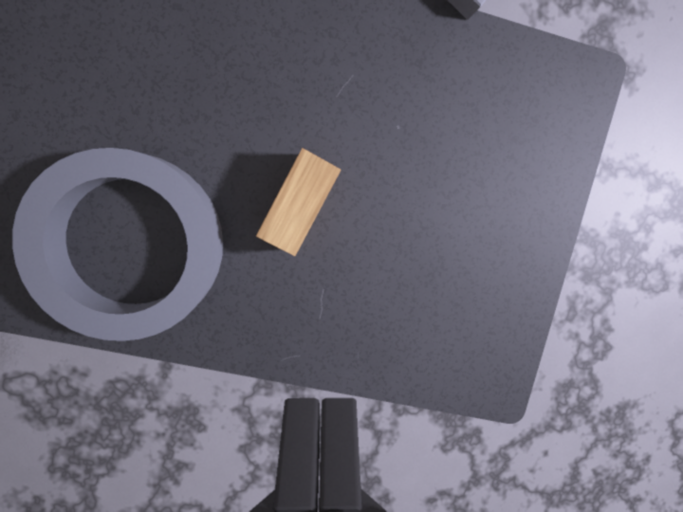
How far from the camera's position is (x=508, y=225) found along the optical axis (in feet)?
0.95

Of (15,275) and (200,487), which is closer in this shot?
(15,275)

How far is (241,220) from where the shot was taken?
10.69 inches

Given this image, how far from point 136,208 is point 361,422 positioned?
200 mm

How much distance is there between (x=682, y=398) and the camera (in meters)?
0.32

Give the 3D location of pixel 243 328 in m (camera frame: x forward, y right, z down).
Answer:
(0.281, -0.062, 0.046)

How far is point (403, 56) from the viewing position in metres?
0.27

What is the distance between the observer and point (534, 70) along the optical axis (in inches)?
10.94

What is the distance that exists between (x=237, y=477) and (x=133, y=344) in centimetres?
11.3

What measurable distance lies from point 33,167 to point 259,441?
0.22 meters

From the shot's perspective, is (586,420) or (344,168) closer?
(344,168)

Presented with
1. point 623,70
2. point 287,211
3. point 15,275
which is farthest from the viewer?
point 623,70

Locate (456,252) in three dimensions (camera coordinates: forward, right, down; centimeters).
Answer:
(28.8, 7.5, -0.2)

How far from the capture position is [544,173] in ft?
0.94

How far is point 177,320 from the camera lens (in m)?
0.25

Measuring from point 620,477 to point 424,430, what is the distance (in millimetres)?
156

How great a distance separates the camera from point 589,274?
302 millimetres
